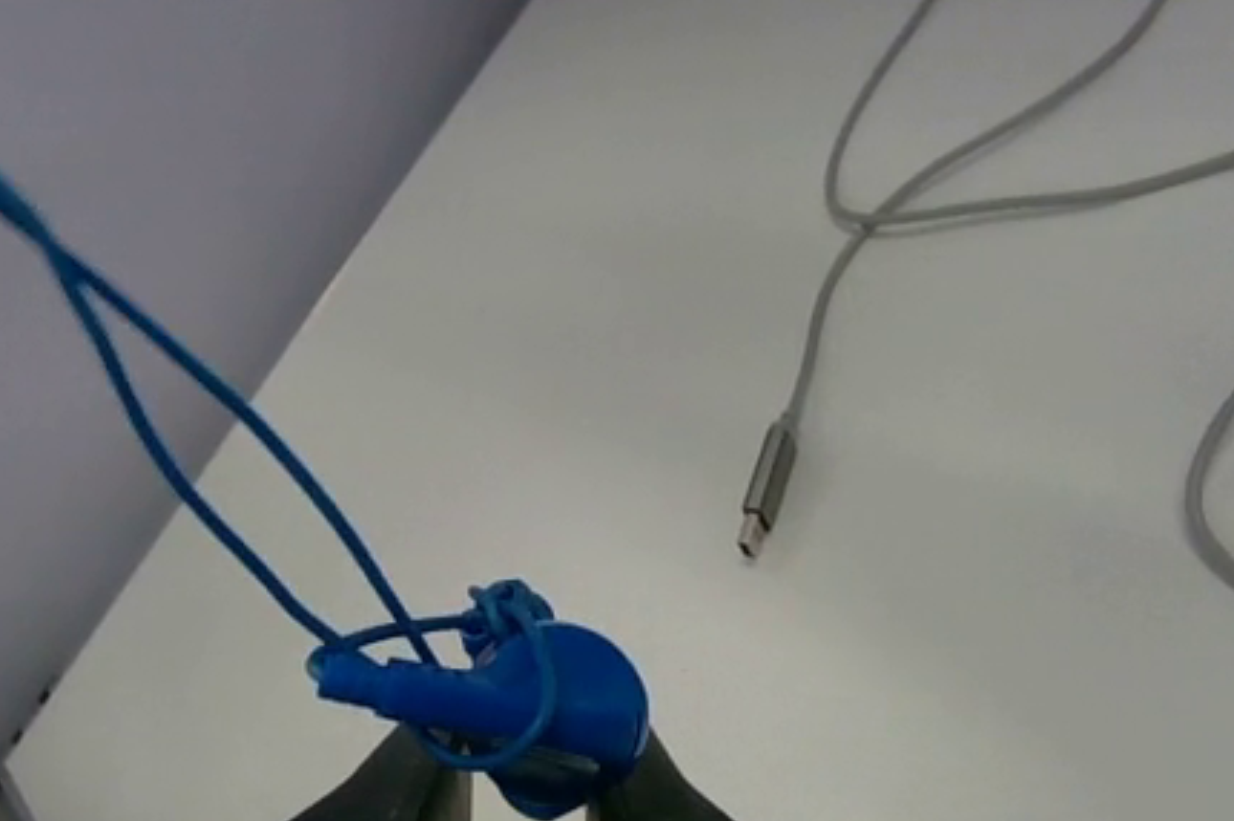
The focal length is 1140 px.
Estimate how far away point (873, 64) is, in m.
0.485
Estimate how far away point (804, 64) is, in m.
0.515
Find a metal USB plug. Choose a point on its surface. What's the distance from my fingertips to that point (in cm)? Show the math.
Where the fingertips would meet: pixel (530, 709), depth ≈ 14.9 cm
Metal USB plug: pixel (773, 469), depth ≈ 39.4 cm
Forward = object depth - fingertip depth = 39.4 - 14.9 = 24.5 cm
Right of the fingertips ≈ 7.5 cm
Down from the fingertips ≈ -5.1 cm
Straight-line distance = √(forward² + right² + down²) = √(24.5² + 7.5² + (-5.1)²) = 26.1 cm
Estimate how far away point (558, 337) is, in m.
0.529
